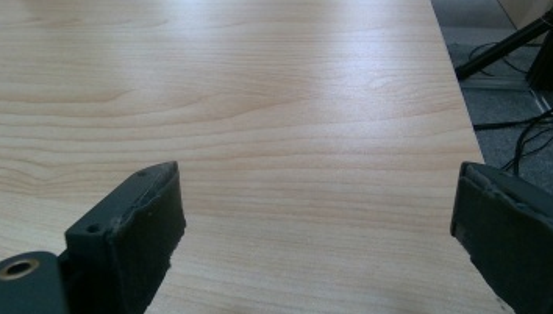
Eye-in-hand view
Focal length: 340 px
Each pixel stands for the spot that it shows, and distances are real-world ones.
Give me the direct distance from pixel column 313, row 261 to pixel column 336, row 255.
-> 0.9 centimetres
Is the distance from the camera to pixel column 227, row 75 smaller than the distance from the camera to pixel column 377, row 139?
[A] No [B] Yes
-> A
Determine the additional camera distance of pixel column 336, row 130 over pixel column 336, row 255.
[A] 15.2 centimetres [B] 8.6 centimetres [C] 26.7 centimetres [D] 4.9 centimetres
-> D
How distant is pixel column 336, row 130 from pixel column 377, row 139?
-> 2.1 centimetres
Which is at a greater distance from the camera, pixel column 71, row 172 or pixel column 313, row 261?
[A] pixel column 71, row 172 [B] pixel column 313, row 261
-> A
